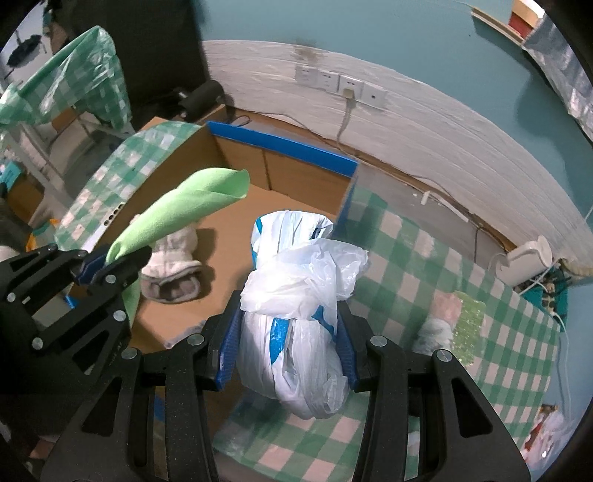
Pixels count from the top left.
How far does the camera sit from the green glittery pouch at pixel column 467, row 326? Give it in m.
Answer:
0.24 metres.
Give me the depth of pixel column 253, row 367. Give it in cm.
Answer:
The depth is 9 centimetres.
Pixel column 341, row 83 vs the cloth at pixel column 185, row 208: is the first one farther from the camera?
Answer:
Yes
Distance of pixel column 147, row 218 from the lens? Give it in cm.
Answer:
The camera is 13 centimetres from pixel column 147, row 218.
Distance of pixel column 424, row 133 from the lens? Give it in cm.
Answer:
I'd estimate 61 centimetres.
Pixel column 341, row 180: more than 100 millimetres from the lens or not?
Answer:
Yes
